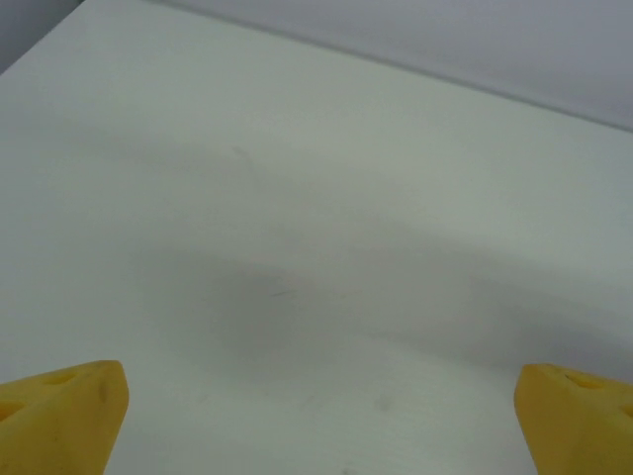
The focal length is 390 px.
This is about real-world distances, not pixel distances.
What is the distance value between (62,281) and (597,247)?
44.4cm

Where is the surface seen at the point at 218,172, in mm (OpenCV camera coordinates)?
(-81, -55, 331)

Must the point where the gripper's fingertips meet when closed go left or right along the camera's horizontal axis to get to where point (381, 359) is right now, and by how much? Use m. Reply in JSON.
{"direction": "right", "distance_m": 0.045}

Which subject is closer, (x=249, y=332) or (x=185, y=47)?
(x=249, y=332)

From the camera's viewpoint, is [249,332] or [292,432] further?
[249,332]

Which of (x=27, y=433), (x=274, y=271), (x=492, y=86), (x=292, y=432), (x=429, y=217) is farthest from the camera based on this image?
(x=492, y=86)

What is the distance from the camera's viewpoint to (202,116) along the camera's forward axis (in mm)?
366

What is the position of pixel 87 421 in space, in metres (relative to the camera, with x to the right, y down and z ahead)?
(-0.048, 0.039, 0.081)

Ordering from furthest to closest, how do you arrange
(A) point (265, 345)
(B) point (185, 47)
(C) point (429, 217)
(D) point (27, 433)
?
(B) point (185, 47)
(C) point (429, 217)
(A) point (265, 345)
(D) point (27, 433)

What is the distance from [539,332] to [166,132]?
35.3 centimetres

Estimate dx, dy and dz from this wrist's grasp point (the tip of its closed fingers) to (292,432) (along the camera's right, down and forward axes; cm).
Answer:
(-1.5, 8.2, 13.8)

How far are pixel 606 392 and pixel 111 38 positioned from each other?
19.46 inches

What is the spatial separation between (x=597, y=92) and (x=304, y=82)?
370 mm

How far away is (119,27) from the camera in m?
0.422

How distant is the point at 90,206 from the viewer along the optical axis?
0.961 feet

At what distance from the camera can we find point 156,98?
36.9 centimetres

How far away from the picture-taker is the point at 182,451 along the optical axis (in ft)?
0.711

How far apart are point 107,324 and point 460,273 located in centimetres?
26.3

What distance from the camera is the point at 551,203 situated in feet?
1.245

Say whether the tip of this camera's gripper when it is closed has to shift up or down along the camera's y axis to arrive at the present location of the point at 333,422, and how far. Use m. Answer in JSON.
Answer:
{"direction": "down", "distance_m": 0.079}

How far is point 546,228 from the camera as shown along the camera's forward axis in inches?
14.18

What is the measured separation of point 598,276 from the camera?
0.338m

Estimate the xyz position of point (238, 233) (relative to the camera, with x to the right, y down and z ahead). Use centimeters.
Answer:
(-5.8, -0.3, 30.1)

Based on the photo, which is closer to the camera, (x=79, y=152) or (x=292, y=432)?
(x=292, y=432)

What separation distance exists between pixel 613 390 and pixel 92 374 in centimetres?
10.6

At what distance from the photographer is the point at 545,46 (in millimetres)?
450

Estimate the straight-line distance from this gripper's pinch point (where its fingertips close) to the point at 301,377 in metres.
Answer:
0.167
